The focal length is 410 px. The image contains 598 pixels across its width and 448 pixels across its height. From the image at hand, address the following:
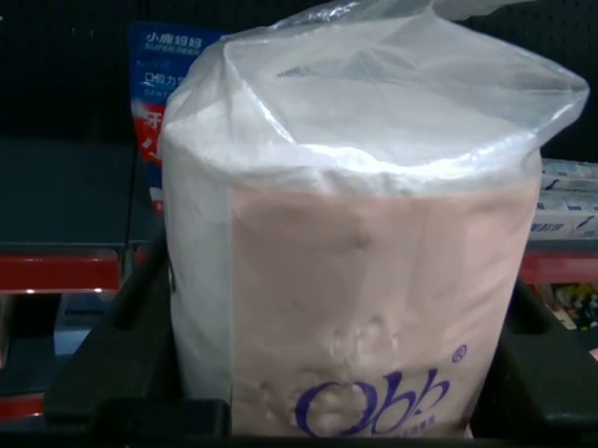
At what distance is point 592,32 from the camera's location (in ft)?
2.158

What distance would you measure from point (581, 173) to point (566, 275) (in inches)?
5.37

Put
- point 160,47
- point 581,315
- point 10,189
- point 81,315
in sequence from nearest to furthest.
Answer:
point 160,47, point 10,189, point 81,315, point 581,315

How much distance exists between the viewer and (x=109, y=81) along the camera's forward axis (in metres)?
0.511

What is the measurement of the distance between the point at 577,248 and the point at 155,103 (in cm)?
52.8

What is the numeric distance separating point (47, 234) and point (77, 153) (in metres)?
0.113

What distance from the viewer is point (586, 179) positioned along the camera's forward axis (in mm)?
549

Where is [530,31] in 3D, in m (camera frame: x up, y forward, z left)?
(0.288, 0.633, -0.343)

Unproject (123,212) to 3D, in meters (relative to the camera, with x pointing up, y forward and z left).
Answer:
(0.011, 0.398, 0.174)

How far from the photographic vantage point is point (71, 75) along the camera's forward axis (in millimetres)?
499

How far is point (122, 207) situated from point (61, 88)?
0.664 ft

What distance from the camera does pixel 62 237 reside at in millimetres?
364

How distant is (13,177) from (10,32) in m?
0.199

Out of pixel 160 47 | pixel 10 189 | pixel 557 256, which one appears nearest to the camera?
pixel 160 47

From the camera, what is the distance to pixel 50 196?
0.389 metres

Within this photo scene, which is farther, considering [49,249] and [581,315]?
[581,315]

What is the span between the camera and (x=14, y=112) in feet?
1.463

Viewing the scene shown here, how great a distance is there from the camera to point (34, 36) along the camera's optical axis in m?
0.472

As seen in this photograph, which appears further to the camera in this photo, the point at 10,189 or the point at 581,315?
the point at 581,315

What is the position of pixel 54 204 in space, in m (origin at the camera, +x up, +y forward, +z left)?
(0.018, 0.384, 0.236)

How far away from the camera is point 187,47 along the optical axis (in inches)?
10.89

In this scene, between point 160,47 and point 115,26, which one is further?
point 115,26

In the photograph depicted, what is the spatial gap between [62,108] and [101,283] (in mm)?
231
